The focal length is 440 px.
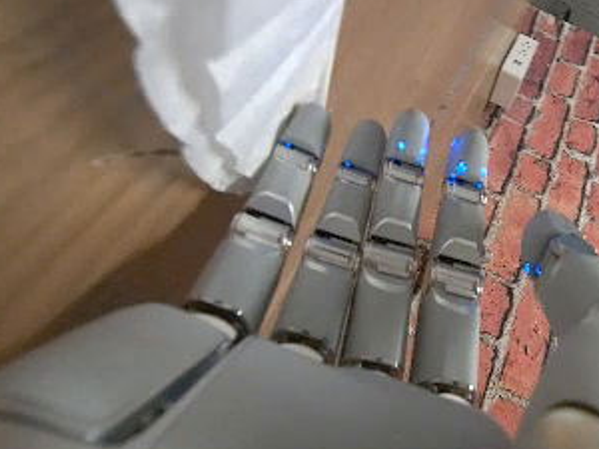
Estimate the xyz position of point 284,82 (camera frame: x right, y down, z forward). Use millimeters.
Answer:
(-2, -37, 138)

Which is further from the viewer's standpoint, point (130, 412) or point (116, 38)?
point (116, 38)

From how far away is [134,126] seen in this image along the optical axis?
0.366ft

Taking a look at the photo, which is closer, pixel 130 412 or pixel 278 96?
pixel 130 412

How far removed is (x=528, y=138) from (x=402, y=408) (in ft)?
2.833

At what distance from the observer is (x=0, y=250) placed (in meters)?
0.097

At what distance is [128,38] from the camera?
10.1 cm

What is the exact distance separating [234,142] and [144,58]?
3.2 centimetres

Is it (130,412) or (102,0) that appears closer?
(130,412)

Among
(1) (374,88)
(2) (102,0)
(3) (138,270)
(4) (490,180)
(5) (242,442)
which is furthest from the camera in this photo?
(4) (490,180)

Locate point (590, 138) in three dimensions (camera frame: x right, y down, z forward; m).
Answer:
(0.578, -0.166, 0.786)

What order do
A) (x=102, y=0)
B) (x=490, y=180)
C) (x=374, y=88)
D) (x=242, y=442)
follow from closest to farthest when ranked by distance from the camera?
(x=242, y=442)
(x=102, y=0)
(x=374, y=88)
(x=490, y=180)

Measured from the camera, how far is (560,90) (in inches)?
34.56

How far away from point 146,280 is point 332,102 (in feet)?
0.336

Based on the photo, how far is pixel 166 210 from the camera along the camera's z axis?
132 mm

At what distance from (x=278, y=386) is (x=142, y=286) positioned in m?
0.076

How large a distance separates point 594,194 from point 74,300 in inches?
32.50

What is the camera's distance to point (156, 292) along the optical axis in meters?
0.142

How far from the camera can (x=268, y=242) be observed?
11.3 cm

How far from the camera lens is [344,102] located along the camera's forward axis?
0.210 m

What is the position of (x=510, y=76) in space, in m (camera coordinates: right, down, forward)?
(0.400, -0.266, 0.797)

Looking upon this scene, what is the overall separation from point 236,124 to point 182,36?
0.085ft

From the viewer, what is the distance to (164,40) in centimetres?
10.6
